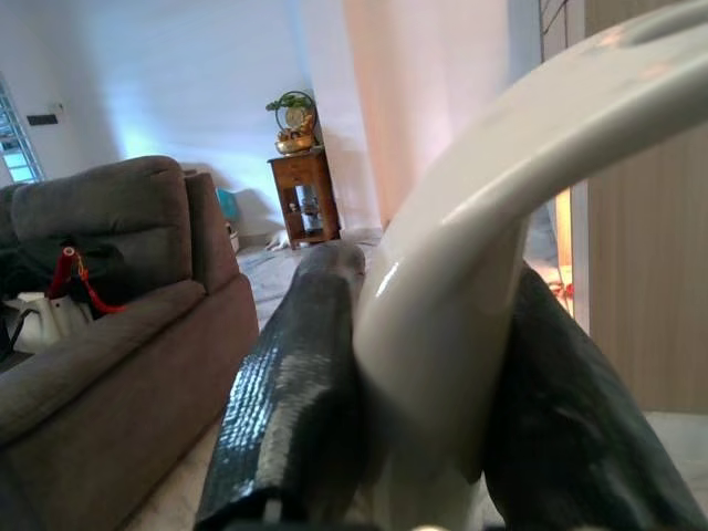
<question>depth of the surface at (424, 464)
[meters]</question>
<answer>0.064 meters.</answer>
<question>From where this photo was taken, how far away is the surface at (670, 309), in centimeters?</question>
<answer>107.0 centimeters.</answer>
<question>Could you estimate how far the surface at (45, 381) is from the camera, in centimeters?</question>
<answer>91.3 centimeters.</answer>
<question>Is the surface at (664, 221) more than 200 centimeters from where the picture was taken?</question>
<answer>No.</answer>
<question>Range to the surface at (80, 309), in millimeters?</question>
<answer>1246 millimeters.</answer>
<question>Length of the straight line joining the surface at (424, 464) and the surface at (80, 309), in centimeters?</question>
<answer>141.2 centimeters.</answer>
